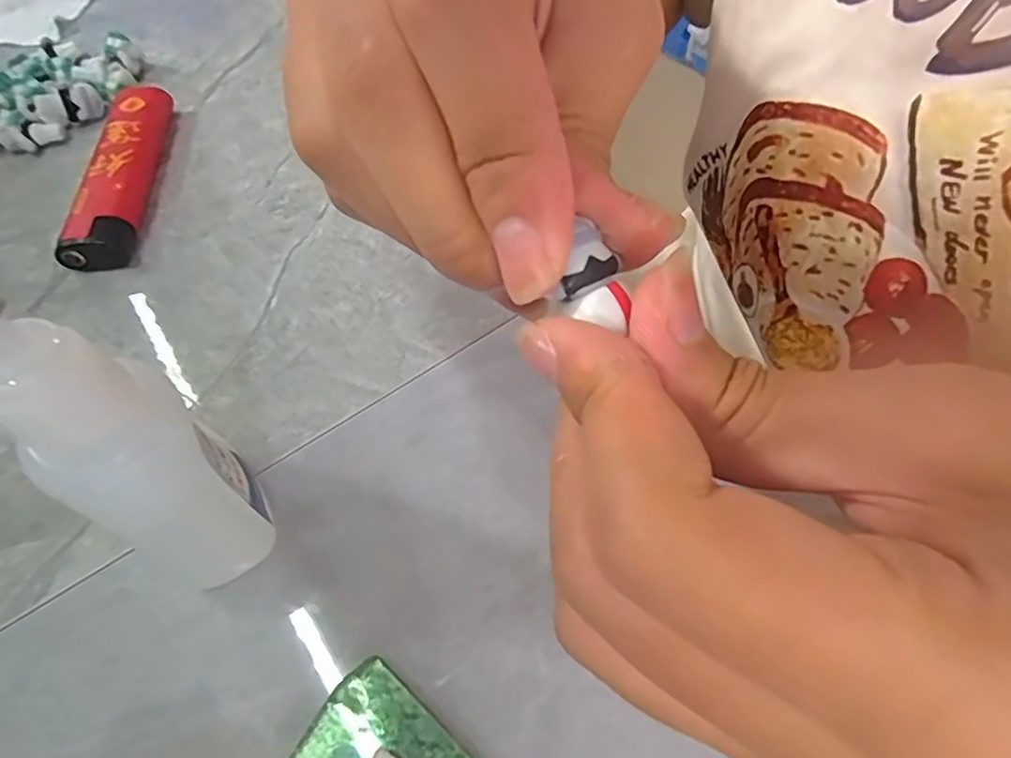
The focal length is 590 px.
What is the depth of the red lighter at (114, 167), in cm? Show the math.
Opposite edges: (150, 84), (87, 272)
Actual size ≈ 6.3 cm
Size in the image = √((150 − 87)² + (272 − 84)²) = 198 px
Depth = focal length × actual size / size in the image = 590 × 6.3 / 198 = 18.8 cm
